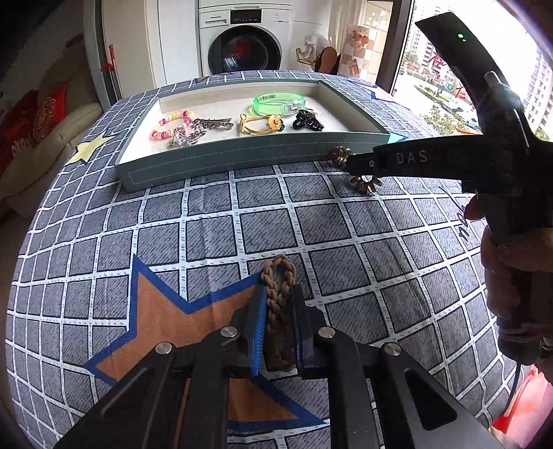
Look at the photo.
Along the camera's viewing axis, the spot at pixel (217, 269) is 13.8 cm out.
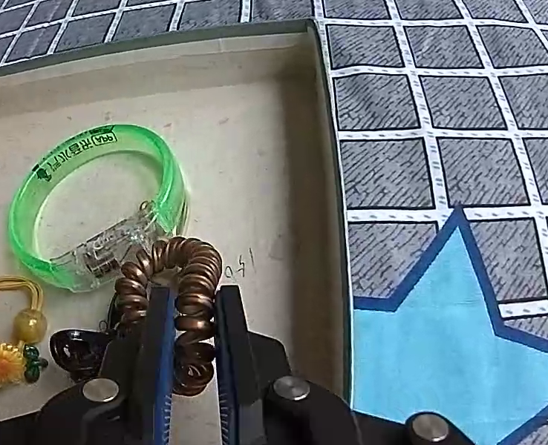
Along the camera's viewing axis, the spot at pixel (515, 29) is 21.5 cm out.
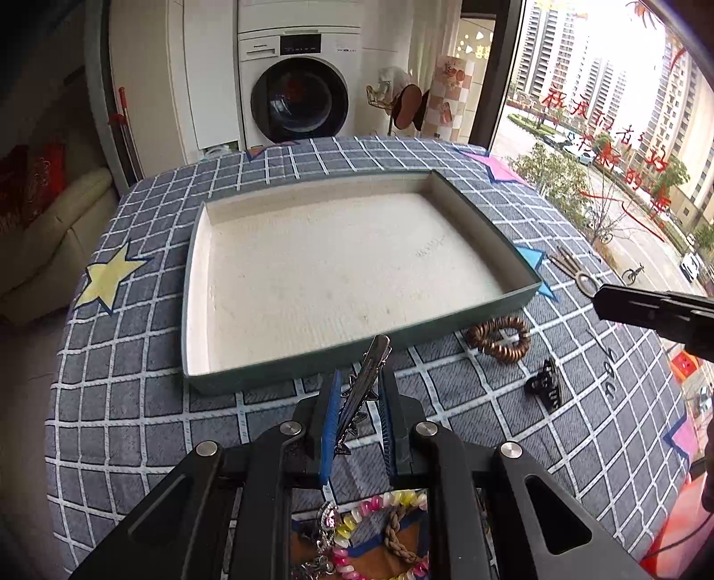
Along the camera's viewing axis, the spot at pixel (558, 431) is 16.1 cm out.
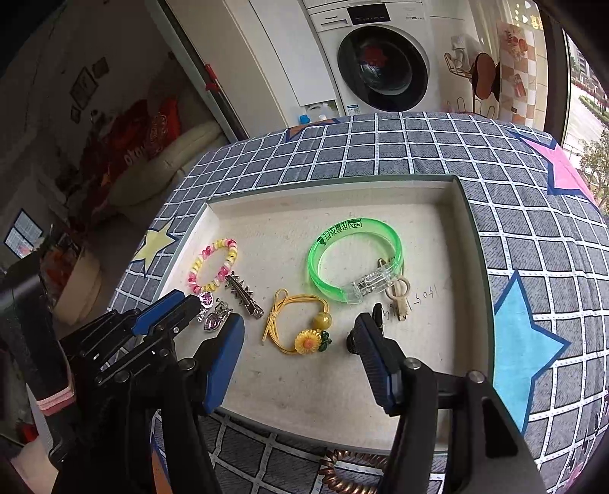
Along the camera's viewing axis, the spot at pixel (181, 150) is 96.4 cm out.
